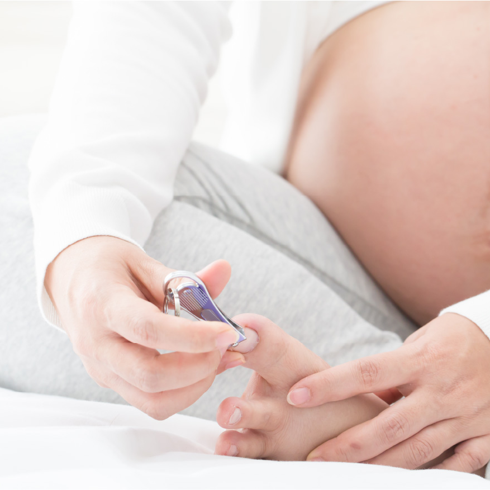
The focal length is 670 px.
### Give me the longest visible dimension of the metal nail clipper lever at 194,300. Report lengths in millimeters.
58 millimeters, roughly.

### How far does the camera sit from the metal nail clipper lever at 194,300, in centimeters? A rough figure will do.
39 centimeters.

